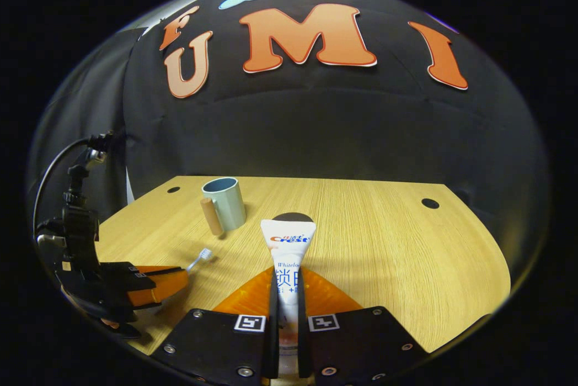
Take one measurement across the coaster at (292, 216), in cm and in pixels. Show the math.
Real size: about 7.6 cm
Edge pixels: (276, 216), (310, 217)
Size in the image = sqrt((310 - 276)^2 + (217 - 216)^2) = 34 px
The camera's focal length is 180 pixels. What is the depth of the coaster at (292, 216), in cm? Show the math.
Distance = focal length * real size / size in the image = 180 * 7.6 / 34 = 40.2 cm
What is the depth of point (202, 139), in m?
0.58
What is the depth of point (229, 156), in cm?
59.2
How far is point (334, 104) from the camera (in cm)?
39.0
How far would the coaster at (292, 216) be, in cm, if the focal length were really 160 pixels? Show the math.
Distance = focal length * real size / size in the image = 160 * 7.6 / 34 = 35.8 cm
